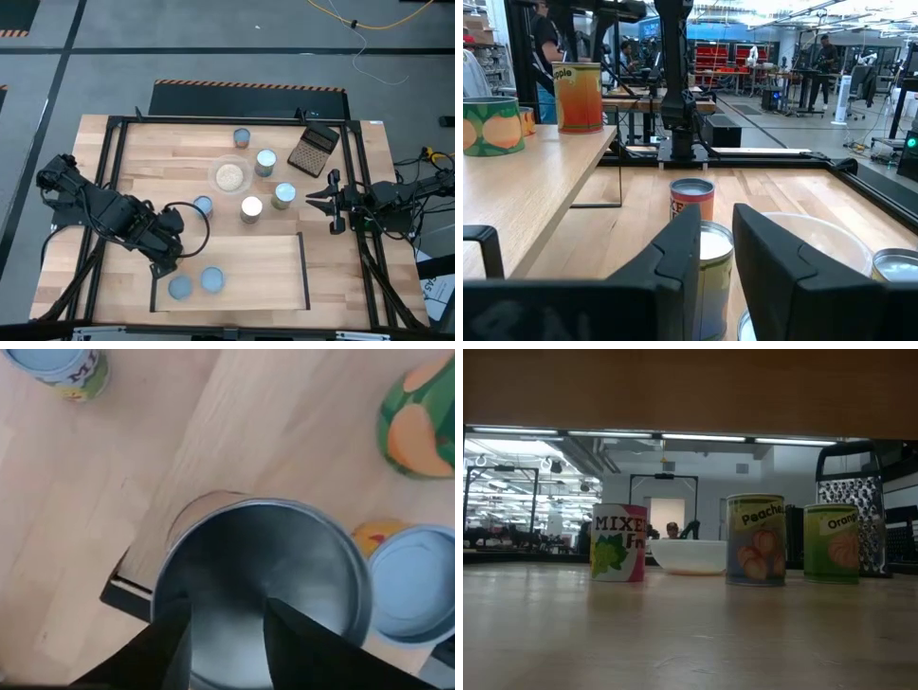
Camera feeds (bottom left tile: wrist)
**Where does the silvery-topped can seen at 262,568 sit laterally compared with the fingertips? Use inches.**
0.5in right to line up with the silvery-topped can seen at 262,568.

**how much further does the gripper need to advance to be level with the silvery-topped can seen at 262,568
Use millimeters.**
That'd be 14mm.

